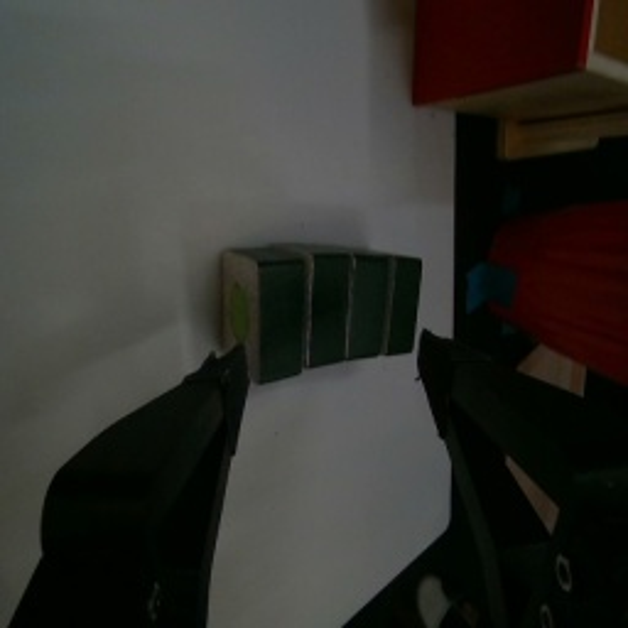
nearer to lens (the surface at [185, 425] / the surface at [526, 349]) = surface at [185, 425]
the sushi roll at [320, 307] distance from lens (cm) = 16.8
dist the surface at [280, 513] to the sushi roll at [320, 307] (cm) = 10.5
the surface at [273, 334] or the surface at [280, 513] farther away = surface at [280, 513]
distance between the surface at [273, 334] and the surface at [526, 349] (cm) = 29.4
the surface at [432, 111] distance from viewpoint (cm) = 24.6
